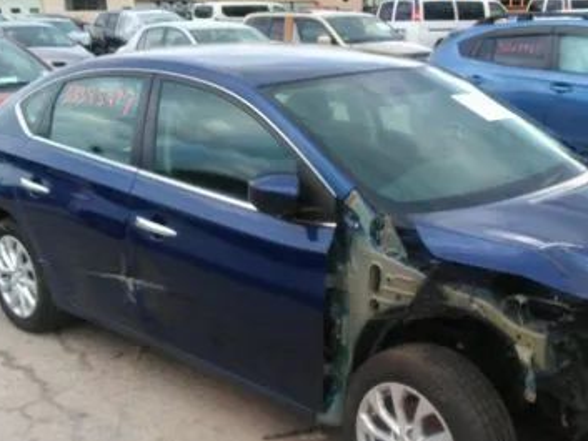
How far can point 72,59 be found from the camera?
15.4 meters

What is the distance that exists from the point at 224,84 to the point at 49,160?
130 cm

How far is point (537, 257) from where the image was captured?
9.06 ft

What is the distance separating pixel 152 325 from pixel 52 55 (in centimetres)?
1236

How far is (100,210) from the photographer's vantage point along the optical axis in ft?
13.6

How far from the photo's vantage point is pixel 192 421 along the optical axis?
4.02 meters

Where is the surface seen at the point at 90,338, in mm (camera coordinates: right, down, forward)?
(-1128, 662, 5032)

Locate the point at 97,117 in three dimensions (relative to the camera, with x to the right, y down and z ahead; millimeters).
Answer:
(-948, -500, 4402)

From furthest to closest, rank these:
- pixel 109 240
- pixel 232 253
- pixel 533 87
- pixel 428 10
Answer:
pixel 428 10 > pixel 533 87 > pixel 109 240 > pixel 232 253

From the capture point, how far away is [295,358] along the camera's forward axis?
336 centimetres

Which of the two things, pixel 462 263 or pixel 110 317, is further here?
pixel 110 317

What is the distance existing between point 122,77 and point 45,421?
163 centimetres

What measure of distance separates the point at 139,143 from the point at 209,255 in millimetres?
762

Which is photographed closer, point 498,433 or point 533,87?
point 498,433

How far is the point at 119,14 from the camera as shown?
25.3 metres

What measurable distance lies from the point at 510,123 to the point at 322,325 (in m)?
1.48

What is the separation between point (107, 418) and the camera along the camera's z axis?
4.09m

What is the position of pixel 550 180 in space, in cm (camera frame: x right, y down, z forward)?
(107, -17, 359)

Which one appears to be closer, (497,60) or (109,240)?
(109,240)

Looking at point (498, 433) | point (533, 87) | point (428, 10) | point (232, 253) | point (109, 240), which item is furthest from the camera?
point (428, 10)

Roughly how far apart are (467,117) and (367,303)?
3.98 ft

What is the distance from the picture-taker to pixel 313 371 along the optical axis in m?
3.32

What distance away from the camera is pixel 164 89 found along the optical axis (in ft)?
13.1
